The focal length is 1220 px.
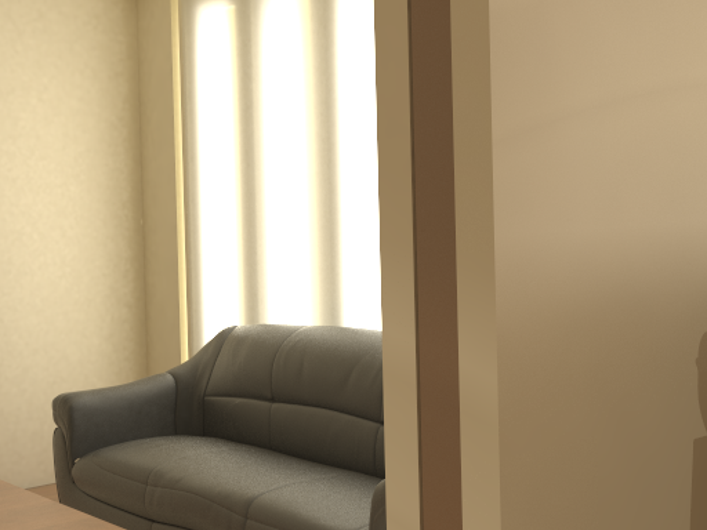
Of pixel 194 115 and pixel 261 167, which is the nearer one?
pixel 261 167

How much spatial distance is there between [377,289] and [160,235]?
1.77 metres

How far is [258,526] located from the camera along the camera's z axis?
416 centimetres

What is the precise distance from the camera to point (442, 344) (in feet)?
2.69

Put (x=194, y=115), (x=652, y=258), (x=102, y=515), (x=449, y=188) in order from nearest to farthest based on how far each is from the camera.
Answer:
1. (x=449, y=188)
2. (x=652, y=258)
3. (x=102, y=515)
4. (x=194, y=115)

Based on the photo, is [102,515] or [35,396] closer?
[102,515]

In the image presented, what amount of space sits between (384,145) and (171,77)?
18.6 ft

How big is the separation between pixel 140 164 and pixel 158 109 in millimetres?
349

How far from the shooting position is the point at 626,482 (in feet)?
2.86

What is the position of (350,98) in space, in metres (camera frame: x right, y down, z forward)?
(-0.01, -0.72, 5.26)

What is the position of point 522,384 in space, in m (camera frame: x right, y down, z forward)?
(0.11, 0.08, 0.80)

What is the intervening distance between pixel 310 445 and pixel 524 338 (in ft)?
13.6

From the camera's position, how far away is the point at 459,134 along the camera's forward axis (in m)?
0.79

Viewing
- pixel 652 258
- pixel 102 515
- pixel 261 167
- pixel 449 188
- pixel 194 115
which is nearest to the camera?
pixel 449 188

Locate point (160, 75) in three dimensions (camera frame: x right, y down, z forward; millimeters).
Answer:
(-1020, -1005, 6448)

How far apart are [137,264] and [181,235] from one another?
1.27 ft

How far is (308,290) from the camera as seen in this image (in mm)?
5565

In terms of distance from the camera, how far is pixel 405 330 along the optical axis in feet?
2.78

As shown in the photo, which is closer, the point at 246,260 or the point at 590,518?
the point at 590,518

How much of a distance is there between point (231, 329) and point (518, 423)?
4.92 metres

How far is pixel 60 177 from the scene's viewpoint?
20.8 feet

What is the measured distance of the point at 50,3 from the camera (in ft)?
20.6

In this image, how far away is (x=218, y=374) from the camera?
5.43 metres
